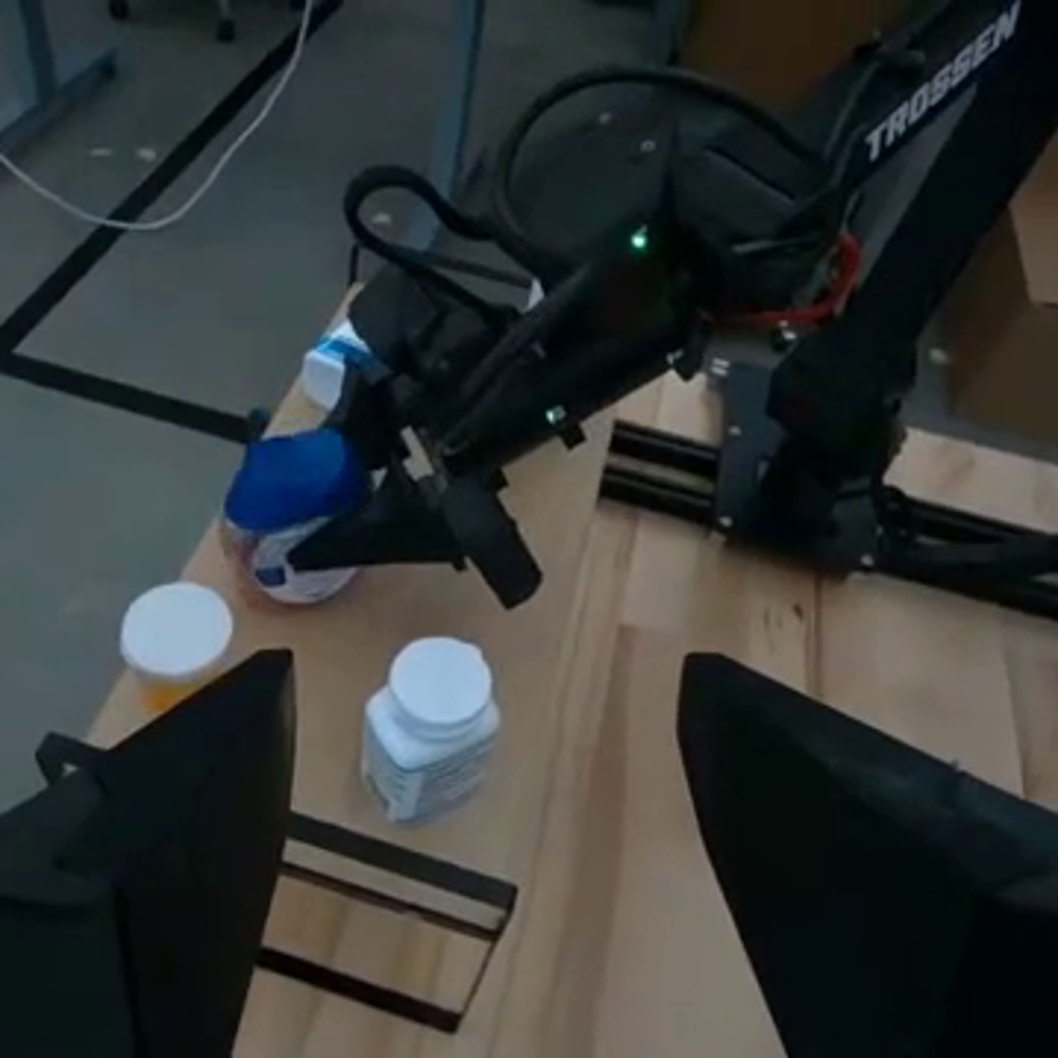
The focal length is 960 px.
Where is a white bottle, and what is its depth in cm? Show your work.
Pixel: (433, 718)
Opposite edges: (365, 730), (495, 730)
Apparent size = 495 − 365 = 130 px
Real size ≈ 5.1 cm
Depth = focal length × real size / apparent size = 960 × 5.1 / 130 = 37.7 cm
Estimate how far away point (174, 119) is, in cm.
280.1
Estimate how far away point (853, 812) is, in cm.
7.4
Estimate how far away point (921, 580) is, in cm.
73.1
